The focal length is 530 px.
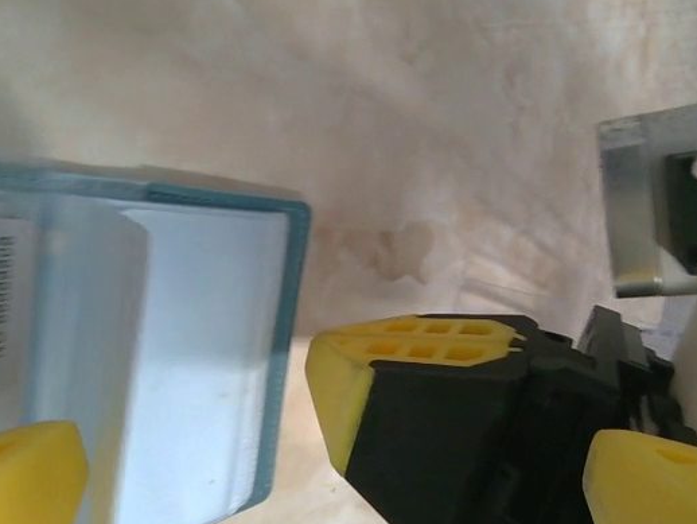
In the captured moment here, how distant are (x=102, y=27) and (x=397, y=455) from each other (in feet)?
0.41

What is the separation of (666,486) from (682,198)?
6.0 centimetres

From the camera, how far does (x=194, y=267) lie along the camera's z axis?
0.465 ft

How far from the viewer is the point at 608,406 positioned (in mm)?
120

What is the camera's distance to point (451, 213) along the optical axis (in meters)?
0.25

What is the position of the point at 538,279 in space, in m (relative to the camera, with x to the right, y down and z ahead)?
(0.122, 0.011, 0.344)

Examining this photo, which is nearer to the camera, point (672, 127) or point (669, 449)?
point (669, 449)

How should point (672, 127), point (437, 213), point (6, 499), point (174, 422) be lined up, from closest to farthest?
point (6, 499), point (672, 127), point (174, 422), point (437, 213)

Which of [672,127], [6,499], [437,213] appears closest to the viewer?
[6,499]

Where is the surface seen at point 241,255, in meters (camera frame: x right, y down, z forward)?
(-0.032, -0.002, 0.155)

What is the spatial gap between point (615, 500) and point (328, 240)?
12.2cm

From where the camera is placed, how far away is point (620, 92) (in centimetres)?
39.1

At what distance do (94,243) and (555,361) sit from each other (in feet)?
0.38

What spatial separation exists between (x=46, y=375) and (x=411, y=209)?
0.15 meters

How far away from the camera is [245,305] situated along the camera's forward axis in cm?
15.9

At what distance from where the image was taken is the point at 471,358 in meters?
0.14

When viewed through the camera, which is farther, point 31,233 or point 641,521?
point 31,233

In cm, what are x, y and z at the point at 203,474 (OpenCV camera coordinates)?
(-4.4, 6.5, 16.0)

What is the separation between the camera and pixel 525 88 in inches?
10.87

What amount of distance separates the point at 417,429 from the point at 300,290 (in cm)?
6.7

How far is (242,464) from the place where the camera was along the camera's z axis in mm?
173

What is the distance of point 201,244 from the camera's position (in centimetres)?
14.3
